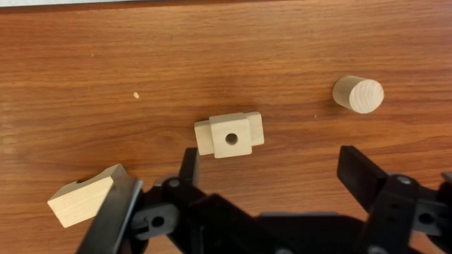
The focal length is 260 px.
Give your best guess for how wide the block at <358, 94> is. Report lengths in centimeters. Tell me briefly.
To fit around the block at <358, 94>, the fingers should spread 2.8 cm.
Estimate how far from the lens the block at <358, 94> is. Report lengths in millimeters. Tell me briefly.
The block at <358, 94> lies at roughly 212 mm from the camera.
